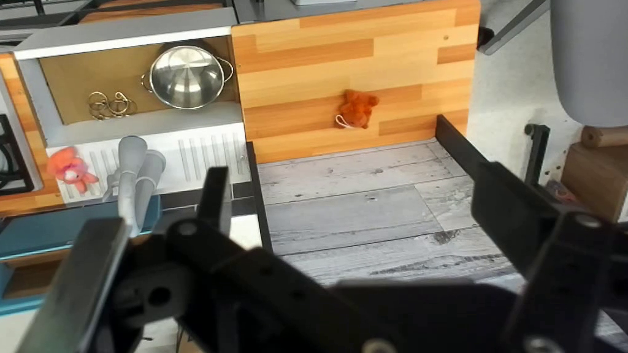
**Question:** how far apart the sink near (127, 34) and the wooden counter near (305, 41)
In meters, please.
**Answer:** Somewhere around 0.280 m.

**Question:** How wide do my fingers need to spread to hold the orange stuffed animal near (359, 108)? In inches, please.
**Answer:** The orange stuffed animal near (359, 108): about 2.1 in.

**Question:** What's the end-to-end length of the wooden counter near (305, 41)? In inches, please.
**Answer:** It measures roughly 15.3 in.

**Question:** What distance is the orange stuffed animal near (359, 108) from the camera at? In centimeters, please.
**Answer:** Close to 73.9 cm.

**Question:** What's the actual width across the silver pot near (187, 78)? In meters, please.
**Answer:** 0.126 m wide.

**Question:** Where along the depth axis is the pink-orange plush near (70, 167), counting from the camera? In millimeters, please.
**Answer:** 730 mm or so.

